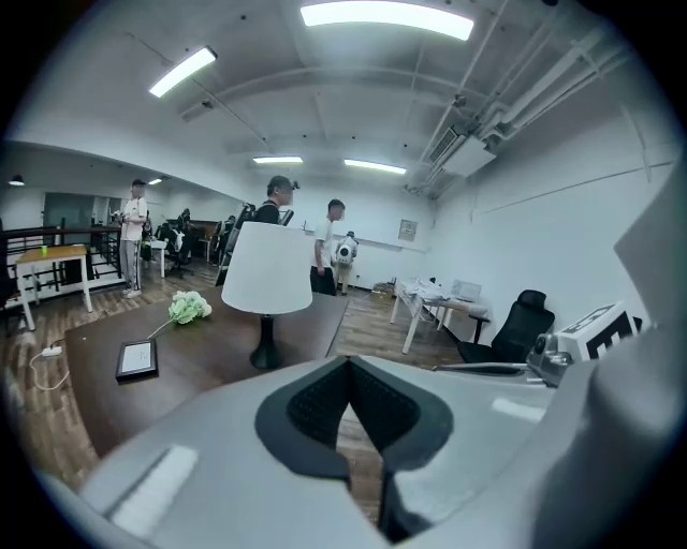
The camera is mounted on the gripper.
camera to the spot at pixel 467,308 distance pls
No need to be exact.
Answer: About 1.5 m.
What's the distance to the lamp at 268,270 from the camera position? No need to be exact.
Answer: Close to 0.3 m.
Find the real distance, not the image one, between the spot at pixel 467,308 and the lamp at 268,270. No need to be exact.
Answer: Looks like 2.0 m.
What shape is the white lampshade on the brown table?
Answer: A tapered cylinder, wider at the bottom
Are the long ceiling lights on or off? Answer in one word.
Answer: On
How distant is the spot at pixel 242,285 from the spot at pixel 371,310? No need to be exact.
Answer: It's about 2.9 m.
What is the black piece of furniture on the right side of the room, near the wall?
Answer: It is a black office chair.
